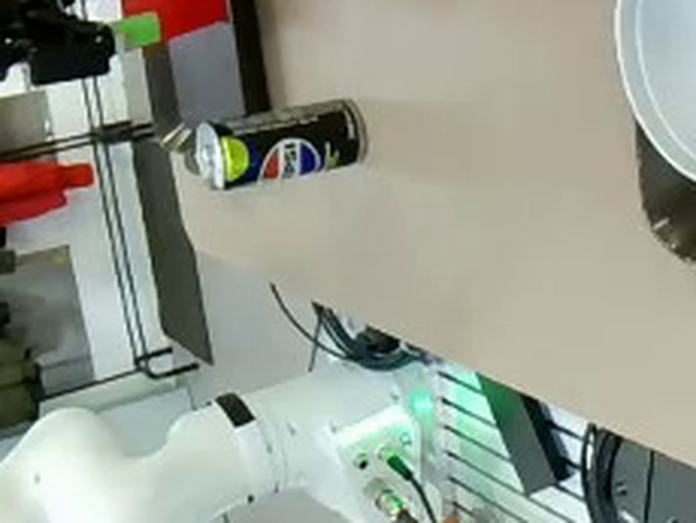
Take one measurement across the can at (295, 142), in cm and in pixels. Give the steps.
True span: about 12.6 cm
Edge pixels: (193, 160), (360, 131)
Span in pixels = sqrt((360 - 193)^2 + (160 - 131)^2) = 169 px
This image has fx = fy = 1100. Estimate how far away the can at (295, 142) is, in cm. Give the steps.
Depth = focal length * true span / span in pixels = 1100 * 12.6 / 169 = 82.0 cm
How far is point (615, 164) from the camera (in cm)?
56.4
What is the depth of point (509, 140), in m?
0.642
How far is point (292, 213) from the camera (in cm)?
96.3
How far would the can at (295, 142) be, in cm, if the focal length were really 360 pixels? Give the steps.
Depth = focal length * true span / span in pixels = 360 * 12.6 / 169 = 26.8 cm
